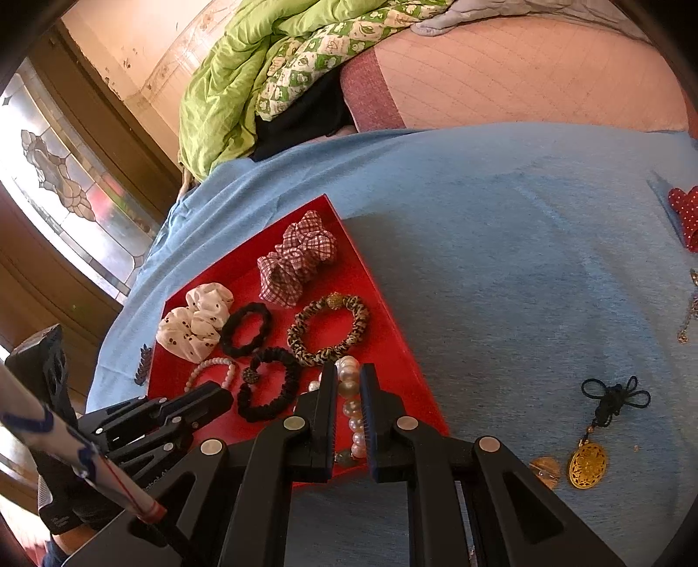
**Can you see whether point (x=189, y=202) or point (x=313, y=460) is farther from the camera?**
Of point (x=189, y=202) and point (x=313, y=460), the one sitting further away is point (x=189, y=202).

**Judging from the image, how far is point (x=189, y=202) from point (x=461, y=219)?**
The straight-line distance between point (x=189, y=202) and point (x=461, y=219) is 61.2 cm.

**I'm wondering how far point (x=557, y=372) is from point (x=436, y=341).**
Measured in 3D, the distance from point (x=436, y=341) to point (x=557, y=372) is 7.9 cm.

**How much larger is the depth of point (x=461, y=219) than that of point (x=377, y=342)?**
Point (x=461, y=219) is more remote from the camera than point (x=377, y=342) by 3.2 cm.

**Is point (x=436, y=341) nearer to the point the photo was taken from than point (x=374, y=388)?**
no

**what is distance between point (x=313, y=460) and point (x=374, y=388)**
The 3D distance between point (x=313, y=460) and point (x=374, y=388) comes to 4.0 cm.

